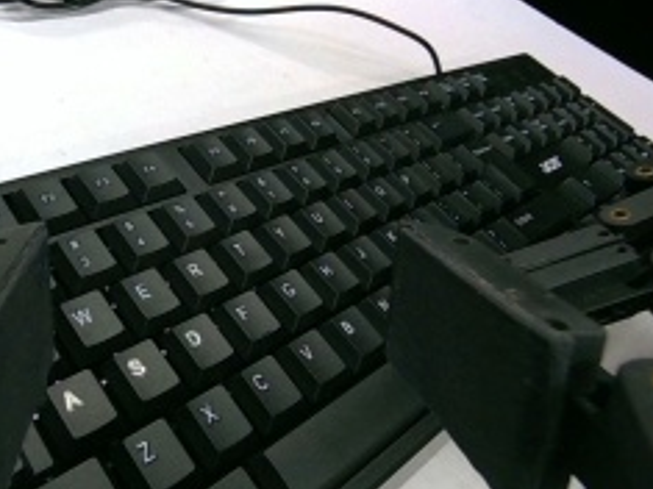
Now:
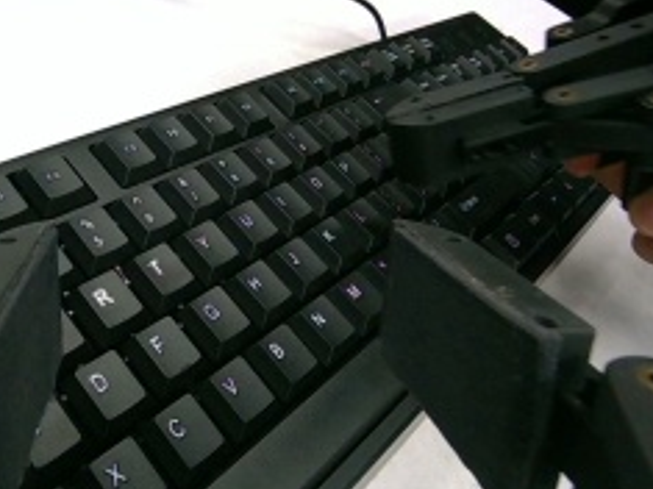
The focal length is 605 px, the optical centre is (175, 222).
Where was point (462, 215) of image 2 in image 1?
[516, 228]
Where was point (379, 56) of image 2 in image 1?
[436, 87]
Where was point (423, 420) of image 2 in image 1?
hidden
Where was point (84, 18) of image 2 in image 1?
[166, 45]
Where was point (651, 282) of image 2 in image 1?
out of view
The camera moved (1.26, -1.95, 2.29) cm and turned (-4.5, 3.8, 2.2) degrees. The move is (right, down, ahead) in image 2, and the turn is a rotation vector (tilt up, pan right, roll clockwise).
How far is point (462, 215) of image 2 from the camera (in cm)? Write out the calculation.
Match in image 1: (516, 228)
Lens distortion: small
Without the rotation = (516, 228) rotated by (4.5, -3.8, -2.2) degrees = (465, 169)
Disparity in y = 169 - 215 = -46 px
Pixels from centre = 169 - 222 = -53 px
Depth = (focal length * move down - pixels from centre * move ahead) / disparity = (605 * (-1.95) - (-53) * 2.29) / (-46) = (-1179.75 - (-121.37)) / (-46) = -1058.38 / (-46) = 23.0 cm
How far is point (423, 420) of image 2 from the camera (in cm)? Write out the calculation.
Match in image 1: hidden, so can't triangulate
Depth by eye ≈ 18.9 cm
